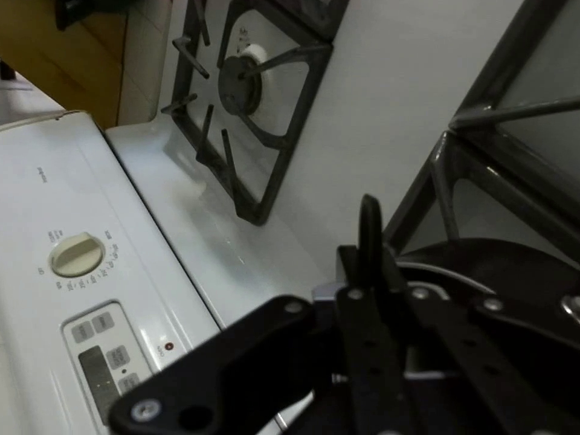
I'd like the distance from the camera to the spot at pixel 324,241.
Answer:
Roughly 44.3 centimetres.
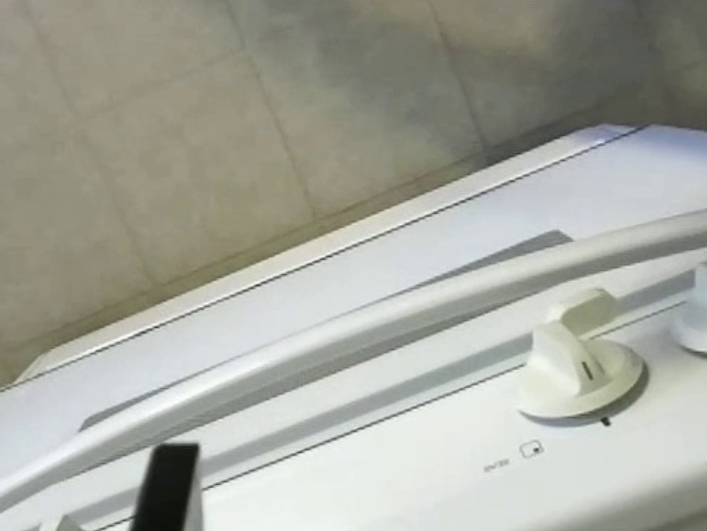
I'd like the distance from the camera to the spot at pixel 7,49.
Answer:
Roughly 129.3 centimetres.
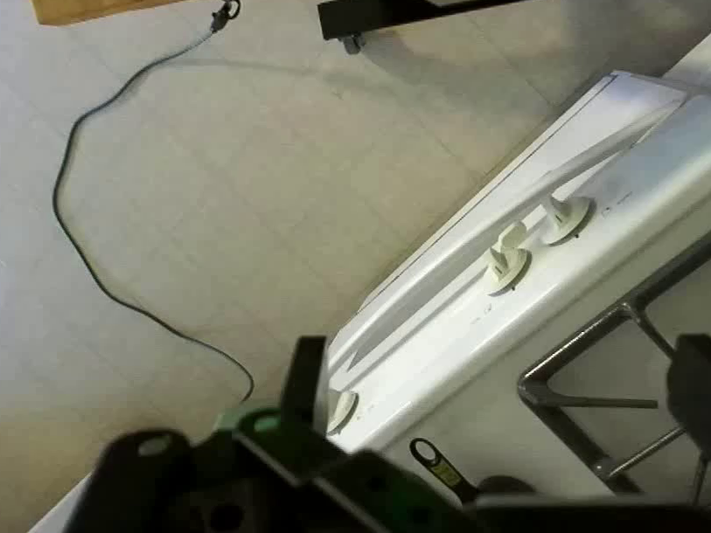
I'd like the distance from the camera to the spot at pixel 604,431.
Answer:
Roughly 59.6 centimetres.
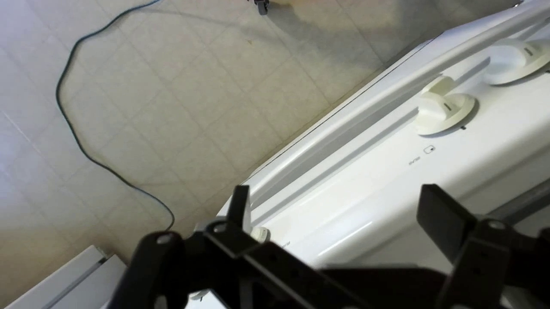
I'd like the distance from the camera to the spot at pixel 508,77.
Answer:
Roughly 27.1 centimetres.
